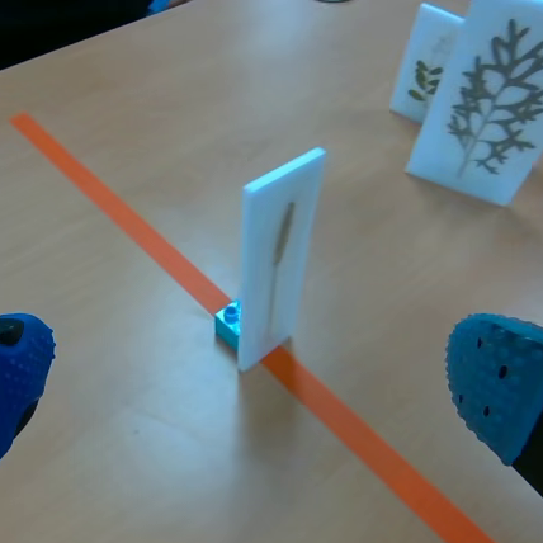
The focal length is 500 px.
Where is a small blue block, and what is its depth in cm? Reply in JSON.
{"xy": [228, 322], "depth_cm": 32.5}
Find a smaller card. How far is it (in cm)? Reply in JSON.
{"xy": [424, 69], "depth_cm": 46.0}
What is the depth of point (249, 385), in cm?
32.0
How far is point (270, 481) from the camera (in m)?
0.284
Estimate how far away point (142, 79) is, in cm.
53.3
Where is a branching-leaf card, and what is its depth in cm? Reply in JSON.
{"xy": [494, 107], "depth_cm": 37.1}
